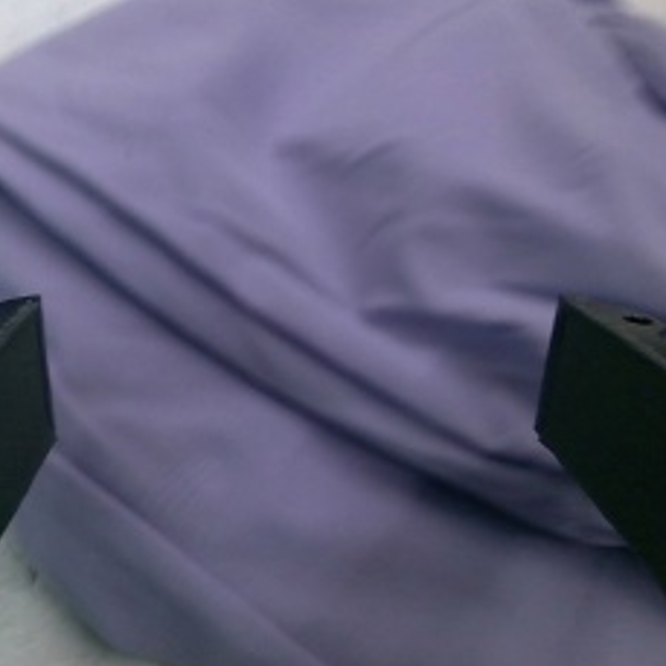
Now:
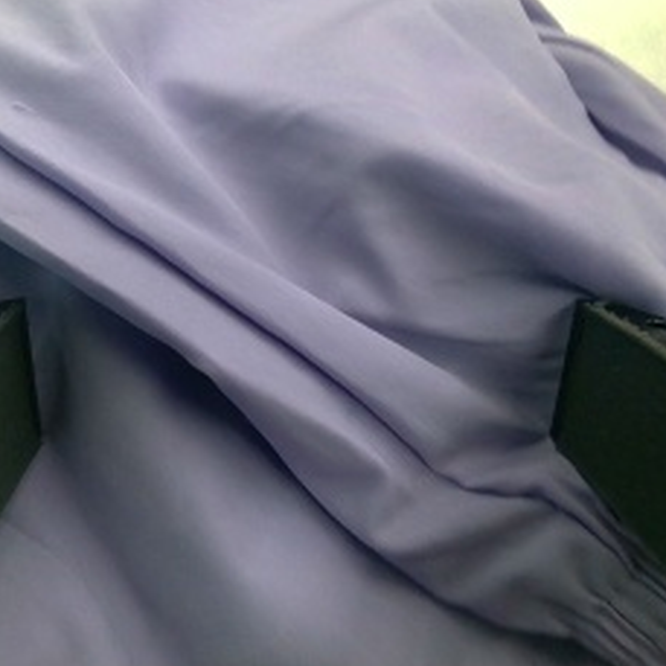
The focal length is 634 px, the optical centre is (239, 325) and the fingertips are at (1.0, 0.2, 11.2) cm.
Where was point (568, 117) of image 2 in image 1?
[614, 103]
